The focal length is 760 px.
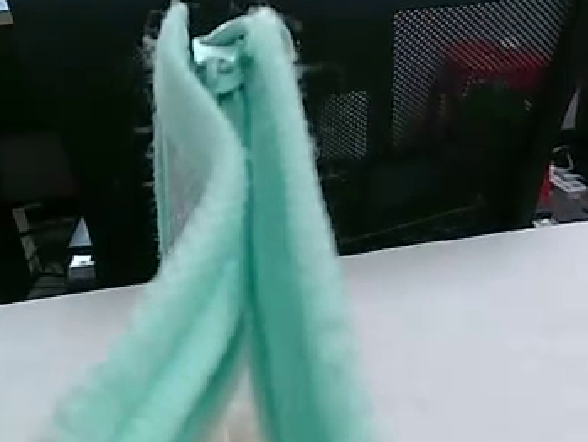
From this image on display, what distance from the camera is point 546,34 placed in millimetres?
682

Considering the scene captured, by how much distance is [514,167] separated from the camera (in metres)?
0.77

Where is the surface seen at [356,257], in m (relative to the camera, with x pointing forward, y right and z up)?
(0.543, 0.044, -0.026)

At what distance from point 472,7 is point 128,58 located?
0.931ft

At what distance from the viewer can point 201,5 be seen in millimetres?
552

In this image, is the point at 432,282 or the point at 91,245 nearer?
the point at 432,282

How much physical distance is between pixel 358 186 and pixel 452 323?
273 millimetres

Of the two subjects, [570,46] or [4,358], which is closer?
[4,358]

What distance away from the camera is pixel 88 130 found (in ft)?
2.02

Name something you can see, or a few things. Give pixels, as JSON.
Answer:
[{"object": "pouch", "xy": [243, 365]}, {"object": "black mesh chair", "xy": [454, 78]}]

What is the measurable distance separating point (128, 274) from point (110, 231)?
0.159 feet

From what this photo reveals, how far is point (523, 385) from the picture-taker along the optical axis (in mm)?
418

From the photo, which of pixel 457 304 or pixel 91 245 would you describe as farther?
pixel 91 245

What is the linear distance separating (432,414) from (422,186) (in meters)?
0.37

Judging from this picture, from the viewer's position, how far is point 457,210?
769mm

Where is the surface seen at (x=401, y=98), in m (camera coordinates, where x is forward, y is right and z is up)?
(0.684, 0.095, 0.107)

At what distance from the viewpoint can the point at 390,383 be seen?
42.4 centimetres

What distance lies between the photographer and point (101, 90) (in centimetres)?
59.2
